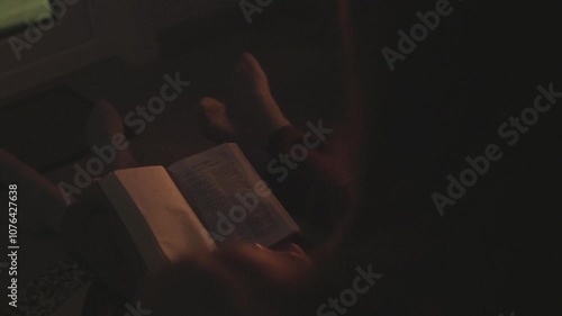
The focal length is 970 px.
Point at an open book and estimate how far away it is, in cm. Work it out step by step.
Location: (196, 205)
Edges: (112, 207), (281, 205)
Apparent span = √((281 - 112)² + (207 - 205)²) = 169 px
True span ≈ 24.0 cm
Distance from the camera = focal length × true span / apparent span = 970 × 24.0 / 169 = 137.8 cm
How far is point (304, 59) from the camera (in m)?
2.088
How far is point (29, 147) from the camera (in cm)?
174.2
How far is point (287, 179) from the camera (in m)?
1.434
